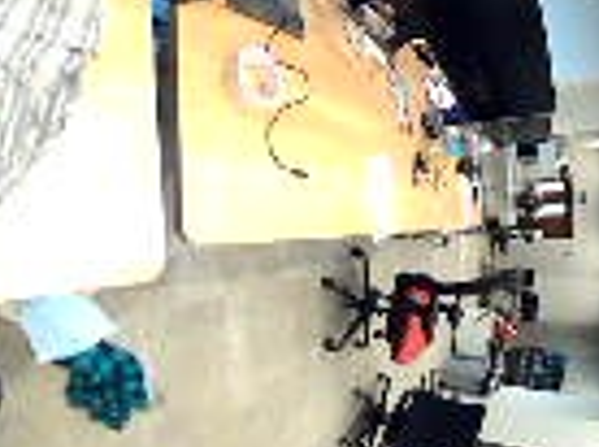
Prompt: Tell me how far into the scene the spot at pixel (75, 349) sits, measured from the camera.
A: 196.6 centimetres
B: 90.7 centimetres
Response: B

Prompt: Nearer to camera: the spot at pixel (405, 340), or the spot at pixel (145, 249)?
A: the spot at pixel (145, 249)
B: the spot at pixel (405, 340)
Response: A

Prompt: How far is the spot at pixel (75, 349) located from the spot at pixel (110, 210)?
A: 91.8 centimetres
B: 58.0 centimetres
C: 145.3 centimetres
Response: A

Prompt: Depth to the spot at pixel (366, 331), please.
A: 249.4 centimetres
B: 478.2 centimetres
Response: A

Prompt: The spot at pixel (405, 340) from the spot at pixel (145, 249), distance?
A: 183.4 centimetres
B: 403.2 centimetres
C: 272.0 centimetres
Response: A

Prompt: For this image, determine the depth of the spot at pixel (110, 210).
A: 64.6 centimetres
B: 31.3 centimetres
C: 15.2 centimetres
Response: B

